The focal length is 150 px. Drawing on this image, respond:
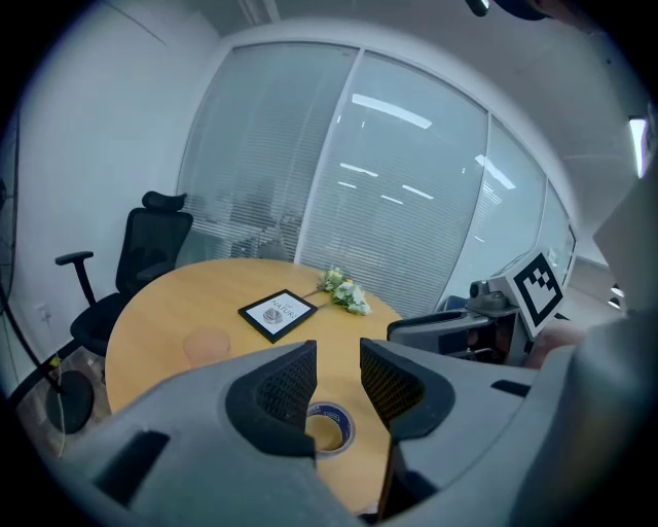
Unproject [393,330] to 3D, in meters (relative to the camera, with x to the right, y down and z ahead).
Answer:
(0.073, 0.081, 0.172)

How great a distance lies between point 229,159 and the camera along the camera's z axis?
31.18 inches

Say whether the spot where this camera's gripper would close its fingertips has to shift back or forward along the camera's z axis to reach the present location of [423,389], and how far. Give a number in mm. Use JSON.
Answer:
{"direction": "back", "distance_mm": 66}

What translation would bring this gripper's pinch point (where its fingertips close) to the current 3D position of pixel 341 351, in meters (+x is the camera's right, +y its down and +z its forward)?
(0.018, 0.185, 0.280)

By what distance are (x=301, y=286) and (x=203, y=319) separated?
1.336 ft

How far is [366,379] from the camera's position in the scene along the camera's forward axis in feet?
0.307

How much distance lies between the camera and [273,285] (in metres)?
0.614

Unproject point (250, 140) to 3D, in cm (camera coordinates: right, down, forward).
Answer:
(-51.8, -78.1, 76.3)

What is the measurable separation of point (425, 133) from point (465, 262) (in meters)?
0.928

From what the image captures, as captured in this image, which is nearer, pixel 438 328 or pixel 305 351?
pixel 305 351

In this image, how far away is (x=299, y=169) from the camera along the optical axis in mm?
824

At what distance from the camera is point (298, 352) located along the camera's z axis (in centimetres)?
9.2

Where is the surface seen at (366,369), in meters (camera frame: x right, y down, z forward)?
(0.024, 0.074, 0.096)

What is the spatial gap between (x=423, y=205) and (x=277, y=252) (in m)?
0.963

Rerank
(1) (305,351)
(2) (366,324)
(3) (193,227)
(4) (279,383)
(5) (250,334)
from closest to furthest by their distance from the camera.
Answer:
1. (4) (279,383)
2. (1) (305,351)
3. (5) (250,334)
4. (2) (366,324)
5. (3) (193,227)

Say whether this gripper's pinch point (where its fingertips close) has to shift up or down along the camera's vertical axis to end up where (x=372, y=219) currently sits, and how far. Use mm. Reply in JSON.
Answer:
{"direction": "up", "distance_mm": 314}

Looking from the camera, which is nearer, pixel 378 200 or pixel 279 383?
pixel 279 383

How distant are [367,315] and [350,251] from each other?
443 mm

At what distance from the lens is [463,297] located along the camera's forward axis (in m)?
1.010

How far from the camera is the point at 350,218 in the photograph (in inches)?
34.91

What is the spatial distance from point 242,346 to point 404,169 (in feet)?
3.613

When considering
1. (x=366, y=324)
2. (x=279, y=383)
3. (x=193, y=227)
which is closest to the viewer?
(x=279, y=383)

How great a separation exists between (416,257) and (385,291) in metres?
0.308

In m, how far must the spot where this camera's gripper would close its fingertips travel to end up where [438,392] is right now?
0.078

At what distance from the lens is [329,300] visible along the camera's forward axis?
2.091 ft

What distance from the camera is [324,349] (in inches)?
15.00
